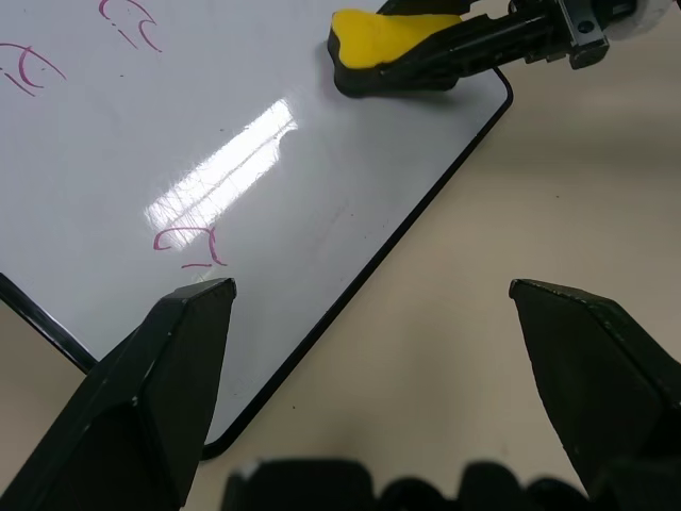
* **depth at pixel (x=248, y=380):** 15.6 centimetres
* **Distance (pixel (x=664, y=388), pixel (x=645, y=21)):** 19.3 centimetres
* **depth of pixel (x=48, y=48):** 15.3 centimetres
* **range to pixel (x=645, y=21):** 18.1 centimetres
* **greater camera distance (pixel (x=392, y=226), pixel (x=231, y=425)):** pixel (x=392, y=226)
* **pixel (x=312, y=136) distance from lens:** 19.7 centimetres
* **distance camera to pixel (x=664, y=388):** 6.0 centimetres
* **distance pixel (x=48, y=48) to pixel (x=392, y=226):** 15.5 centimetres
